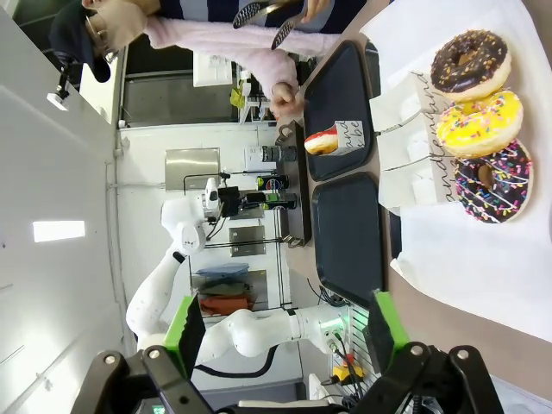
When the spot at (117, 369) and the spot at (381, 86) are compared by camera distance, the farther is the spot at (381, 86).
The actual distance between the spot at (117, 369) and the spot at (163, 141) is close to three hundred seventy-eight centimetres.
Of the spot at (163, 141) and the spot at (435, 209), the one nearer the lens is the spot at (435, 209).
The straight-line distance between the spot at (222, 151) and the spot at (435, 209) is three hundred forty-two centimetres.
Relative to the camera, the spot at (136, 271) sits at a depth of three hundred fifty-four centimetres.
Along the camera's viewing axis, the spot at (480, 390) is six centimetres out.
